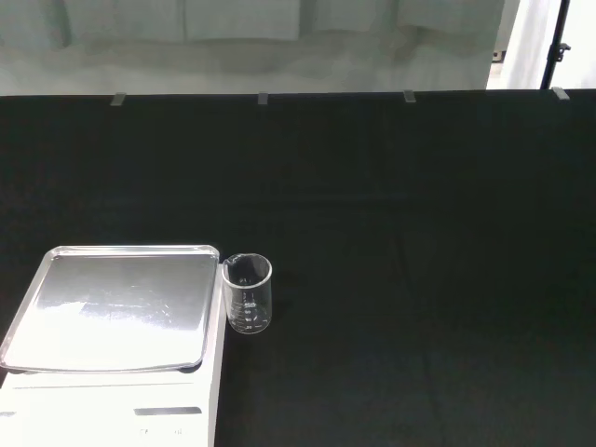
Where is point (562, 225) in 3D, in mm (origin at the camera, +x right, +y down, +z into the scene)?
(353, 2, 772)

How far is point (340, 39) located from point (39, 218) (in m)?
0.663

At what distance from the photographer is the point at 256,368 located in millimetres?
592

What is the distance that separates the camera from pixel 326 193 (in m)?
0.820

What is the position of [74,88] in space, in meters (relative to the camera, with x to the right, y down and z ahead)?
(-0.460, -0.276, 1.165)

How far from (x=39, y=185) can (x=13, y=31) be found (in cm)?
43.9

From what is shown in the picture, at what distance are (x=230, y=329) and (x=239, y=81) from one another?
68.3cm

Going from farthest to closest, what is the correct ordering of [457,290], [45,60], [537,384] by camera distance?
[45,60] > [457,290] > [537,384]

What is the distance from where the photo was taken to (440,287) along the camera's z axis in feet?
2.239

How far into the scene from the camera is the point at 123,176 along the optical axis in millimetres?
845

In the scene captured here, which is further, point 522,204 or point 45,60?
point 45,60

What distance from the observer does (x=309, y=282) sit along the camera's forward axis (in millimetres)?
684

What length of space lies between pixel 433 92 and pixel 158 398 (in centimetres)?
77.3

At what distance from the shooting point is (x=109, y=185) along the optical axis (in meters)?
0.827

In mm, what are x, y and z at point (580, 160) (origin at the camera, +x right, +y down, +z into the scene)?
(434, -99, 891)

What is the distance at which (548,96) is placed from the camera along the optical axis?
3.437ft

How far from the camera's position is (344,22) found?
1106 mm

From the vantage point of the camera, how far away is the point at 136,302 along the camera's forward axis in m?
0.564

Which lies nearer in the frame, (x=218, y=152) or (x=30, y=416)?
(x=30, y=416)

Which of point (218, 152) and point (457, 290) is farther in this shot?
point (218, 152)

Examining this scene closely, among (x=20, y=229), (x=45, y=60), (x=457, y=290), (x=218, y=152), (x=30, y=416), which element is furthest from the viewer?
(x=45, y=60)

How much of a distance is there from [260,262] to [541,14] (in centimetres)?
130.4

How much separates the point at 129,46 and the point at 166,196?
1.498 feet
